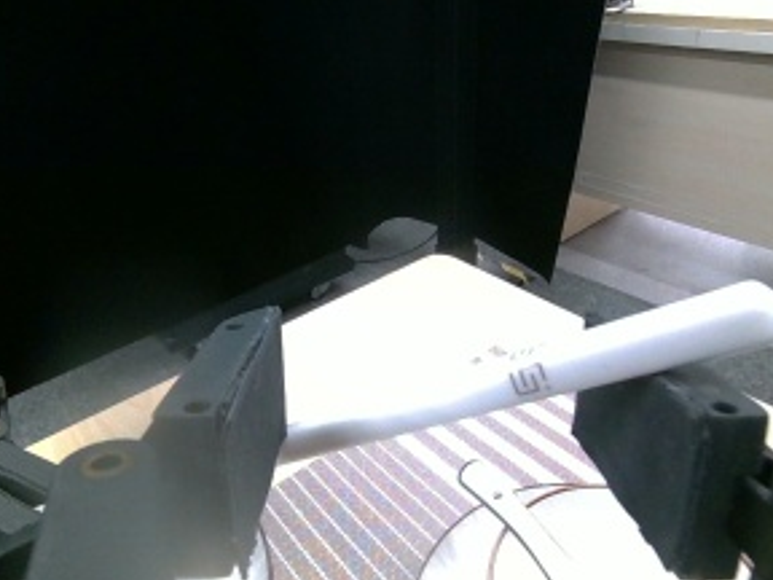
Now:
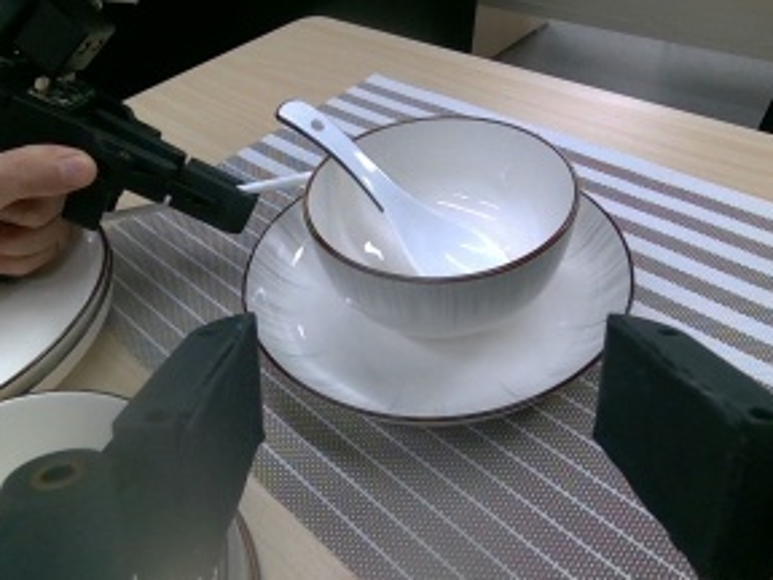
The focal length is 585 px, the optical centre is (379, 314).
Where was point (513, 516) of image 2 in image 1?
out of view
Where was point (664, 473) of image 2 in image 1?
on the gripper
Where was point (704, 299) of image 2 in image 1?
out of view
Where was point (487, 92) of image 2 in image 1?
hidden
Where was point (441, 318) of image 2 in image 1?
out of view
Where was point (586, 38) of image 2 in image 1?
[669, 223]
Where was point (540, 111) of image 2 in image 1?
hidden
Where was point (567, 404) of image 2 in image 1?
out of view
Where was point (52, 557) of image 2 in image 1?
on the gripper
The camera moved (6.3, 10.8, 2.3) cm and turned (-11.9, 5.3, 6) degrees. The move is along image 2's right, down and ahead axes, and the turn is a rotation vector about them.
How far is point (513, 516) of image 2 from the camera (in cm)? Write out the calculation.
In image 1: out of view, so can't triangulate
Estimated depth ~ 22.0 cm
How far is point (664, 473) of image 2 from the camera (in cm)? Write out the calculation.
In image 1: it moves with the camera, so can't triangulate
Estimated depth ~ 8.1 cm
